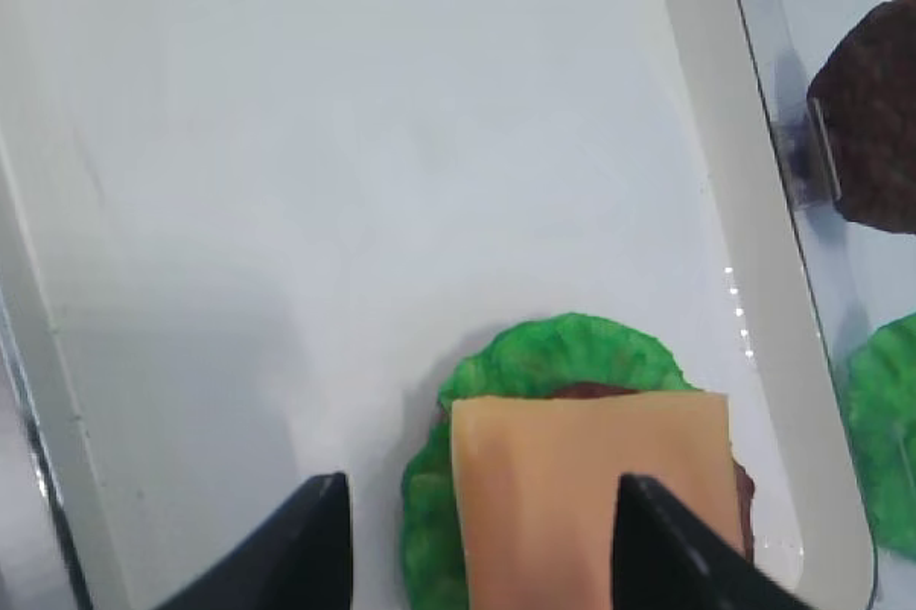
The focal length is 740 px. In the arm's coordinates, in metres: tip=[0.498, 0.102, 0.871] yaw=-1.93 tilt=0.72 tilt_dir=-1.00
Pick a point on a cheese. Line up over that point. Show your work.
Cheese: at (592, 549)
Where the gripper would land: (324, 492)
Offset right in the picture ≈ 0.054 m
Offset up in the picture ≈ -0.014 m
Picture right, in the arm's axes = (cos(yaw), sin(yaw)) = (cos(-1.93), sin(-1.93)) = (-0.352, -0.936)
Picture up, in the arm's axes = (-sin(yaw), cos(yaw)) = (0.936, -0.352)
Move = offset right * picture right + offset up * picture up = 0.054 * (-0.352, -0.936) + (-0.014) * (0.936, -0.352) = (-0.032, -0.046) m
New position = tip + move = (0.498, 0.102) + (-0.032, -0.046) = (0.466, 0.056) m
Distance to move = sqrt((-0.032)^2 + (-0.046)^2) = 0.056 m
Lined up to begin with (within 0.02 m)? 0.056 >= 0.02, so no
